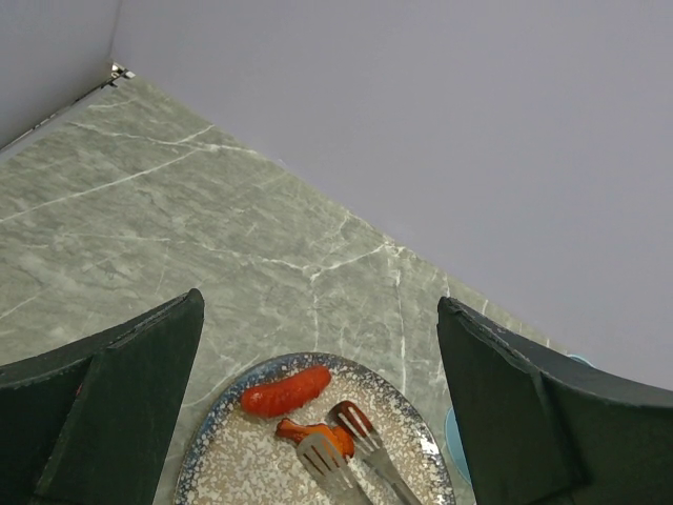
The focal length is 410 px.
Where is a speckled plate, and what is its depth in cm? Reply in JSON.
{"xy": [237, 463], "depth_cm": 33.0}
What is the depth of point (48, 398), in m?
0.071
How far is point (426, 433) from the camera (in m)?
0.435
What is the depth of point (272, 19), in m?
0.477
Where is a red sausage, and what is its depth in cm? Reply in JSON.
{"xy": [277, 399], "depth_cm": 35.2}
